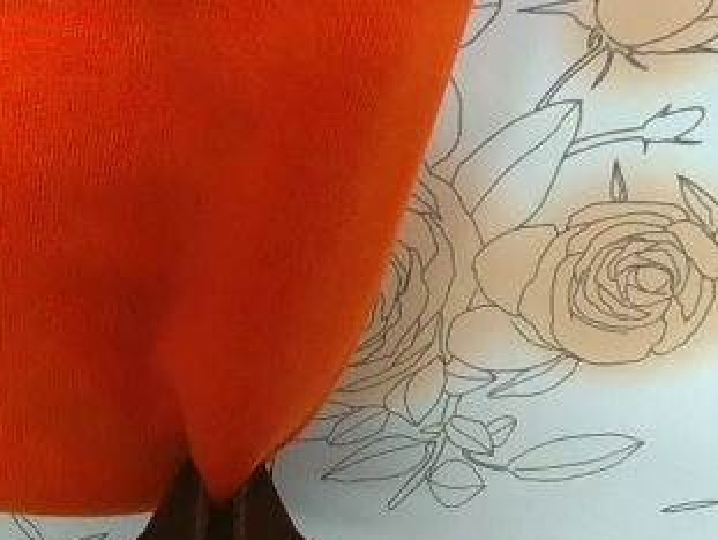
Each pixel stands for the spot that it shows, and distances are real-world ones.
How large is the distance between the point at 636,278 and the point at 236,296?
5.6 centimetres

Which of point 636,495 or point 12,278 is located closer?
point 12,278

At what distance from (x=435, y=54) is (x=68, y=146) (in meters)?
0.048

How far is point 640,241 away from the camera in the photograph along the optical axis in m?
0.132

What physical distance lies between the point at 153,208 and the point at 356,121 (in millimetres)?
29

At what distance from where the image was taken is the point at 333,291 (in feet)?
0.406

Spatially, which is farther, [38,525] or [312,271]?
[38,525]

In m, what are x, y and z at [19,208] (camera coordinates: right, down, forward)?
(-0.046, -0.008, 0.119)

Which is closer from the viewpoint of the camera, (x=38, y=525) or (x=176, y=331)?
(x=176, y=331)

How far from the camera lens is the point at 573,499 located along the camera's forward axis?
0.151m

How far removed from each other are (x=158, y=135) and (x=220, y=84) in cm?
1.1

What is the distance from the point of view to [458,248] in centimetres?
13.2

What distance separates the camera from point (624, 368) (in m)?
0.141

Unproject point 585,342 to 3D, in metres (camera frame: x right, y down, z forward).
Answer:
(0.033, 0.011, 0.139)

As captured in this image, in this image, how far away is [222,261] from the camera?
0.404 feet

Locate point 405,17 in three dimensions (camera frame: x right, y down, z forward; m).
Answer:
(0.005, -0.029, 0.111)

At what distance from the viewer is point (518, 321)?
0.137 metres

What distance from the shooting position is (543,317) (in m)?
0.137

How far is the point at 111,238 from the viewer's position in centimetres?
12.2

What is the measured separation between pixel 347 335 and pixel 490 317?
0.022m
